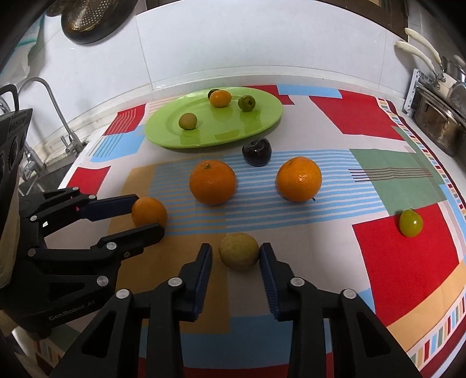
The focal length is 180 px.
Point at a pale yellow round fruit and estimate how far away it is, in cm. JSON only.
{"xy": [238, 251], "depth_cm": 10.7}
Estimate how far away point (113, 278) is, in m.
0.077
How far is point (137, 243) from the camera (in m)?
0.110
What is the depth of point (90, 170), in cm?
21.9
